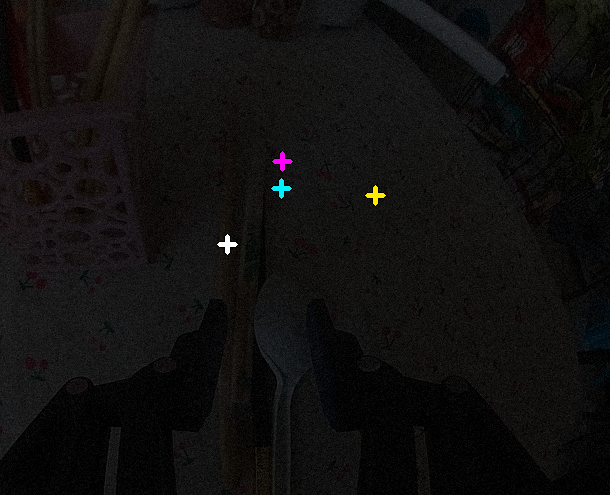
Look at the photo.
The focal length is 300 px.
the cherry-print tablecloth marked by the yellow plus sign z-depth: 21.4cm.
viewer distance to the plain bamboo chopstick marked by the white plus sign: 15.1cm.
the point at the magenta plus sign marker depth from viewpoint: 19.6cm.
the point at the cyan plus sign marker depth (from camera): 18.5cm.
